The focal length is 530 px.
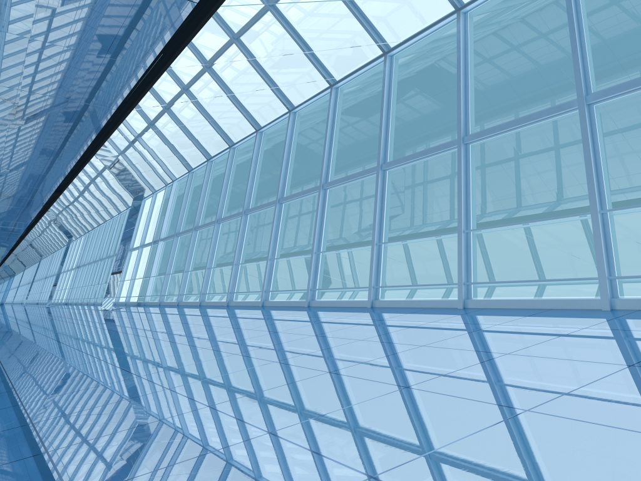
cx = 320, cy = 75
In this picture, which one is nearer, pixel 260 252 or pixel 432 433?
pixel 432 433

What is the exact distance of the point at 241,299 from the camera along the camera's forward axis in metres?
31.5

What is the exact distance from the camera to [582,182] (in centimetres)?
5507

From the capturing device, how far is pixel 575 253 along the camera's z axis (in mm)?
52286

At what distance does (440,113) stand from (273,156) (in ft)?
67.2

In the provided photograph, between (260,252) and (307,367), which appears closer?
(307,367)

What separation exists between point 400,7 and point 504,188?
1944 inches

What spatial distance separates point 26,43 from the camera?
661 centimetres

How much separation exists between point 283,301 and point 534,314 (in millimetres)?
6445

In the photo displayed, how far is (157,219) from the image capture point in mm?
21175

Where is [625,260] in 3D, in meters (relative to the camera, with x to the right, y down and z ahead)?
(30.36, 18.43, 52.83)

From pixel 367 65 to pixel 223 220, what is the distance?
728 cm

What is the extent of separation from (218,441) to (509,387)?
172 cm

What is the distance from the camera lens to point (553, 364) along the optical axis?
3.56m

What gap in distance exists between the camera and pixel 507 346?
14.1 feet

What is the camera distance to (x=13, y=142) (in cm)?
1064

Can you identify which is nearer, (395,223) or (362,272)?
(362,272)

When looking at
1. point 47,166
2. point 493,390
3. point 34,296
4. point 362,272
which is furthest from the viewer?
point 34,296

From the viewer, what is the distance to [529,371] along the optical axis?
3.46 m

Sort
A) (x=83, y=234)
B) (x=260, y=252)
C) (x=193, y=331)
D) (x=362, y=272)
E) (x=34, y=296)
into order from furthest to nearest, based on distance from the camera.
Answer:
(x=34, y=296)
(x=362, y=272)
(x=83, y=234)
(x=260, y=252)
(x=193, y=331)

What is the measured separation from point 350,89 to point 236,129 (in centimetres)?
3477

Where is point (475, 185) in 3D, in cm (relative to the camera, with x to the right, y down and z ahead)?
(1497, 1061, 5122)

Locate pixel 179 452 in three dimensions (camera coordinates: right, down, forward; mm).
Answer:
(-752, 2018, 2837)
